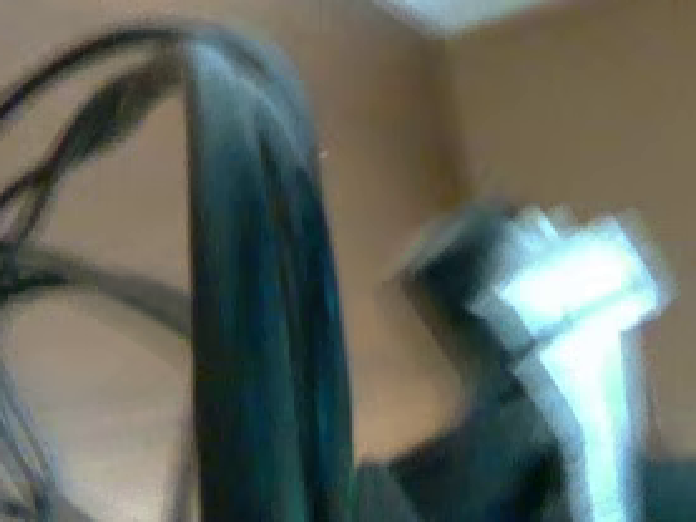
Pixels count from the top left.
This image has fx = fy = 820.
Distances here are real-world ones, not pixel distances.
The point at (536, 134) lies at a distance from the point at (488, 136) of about 0.061 metres.
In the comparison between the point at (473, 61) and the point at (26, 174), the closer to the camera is the point at (26, 174).
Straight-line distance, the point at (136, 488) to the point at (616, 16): 0.793 metres.
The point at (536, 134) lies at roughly 1.013 metres from the camera.
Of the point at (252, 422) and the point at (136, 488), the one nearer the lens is the point at (252, 422).
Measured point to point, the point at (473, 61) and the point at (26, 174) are 0.739 metres apart.
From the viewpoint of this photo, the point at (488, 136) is 1.039 metres away.
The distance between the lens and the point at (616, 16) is 0.960 metres.
